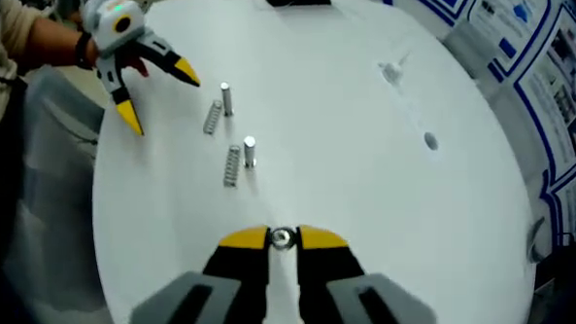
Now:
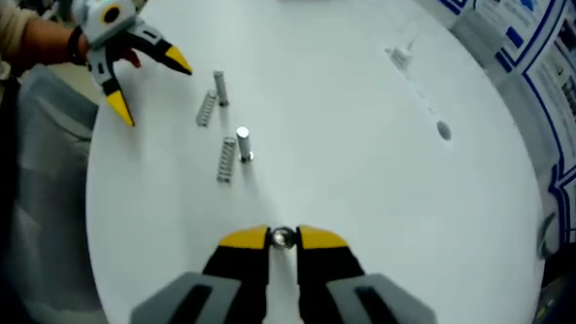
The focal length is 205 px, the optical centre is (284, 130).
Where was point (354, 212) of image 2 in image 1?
[347, 215]
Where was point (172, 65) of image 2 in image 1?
[180, 77]
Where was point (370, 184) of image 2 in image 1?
[362, 190]
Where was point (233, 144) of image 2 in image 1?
[238, 151]
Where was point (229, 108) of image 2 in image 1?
[233, 118]
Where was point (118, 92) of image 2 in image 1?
[128, 102]
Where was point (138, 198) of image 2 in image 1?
[146, 200]
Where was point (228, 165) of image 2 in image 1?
[234, 171]
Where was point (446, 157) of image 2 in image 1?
[434, 166]
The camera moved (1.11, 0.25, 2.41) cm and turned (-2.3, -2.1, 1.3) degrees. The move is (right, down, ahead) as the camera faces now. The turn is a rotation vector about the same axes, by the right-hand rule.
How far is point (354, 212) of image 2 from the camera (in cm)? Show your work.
In image 1: (347, 215)
Lens distortion: too large to triangulate
Depth by eye ≈ 21.4 cm
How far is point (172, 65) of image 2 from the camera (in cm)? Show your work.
In image 1: (180, 77)
Lens distortion: too large to triangulate
Depth by eye ≈ 23.4 cm
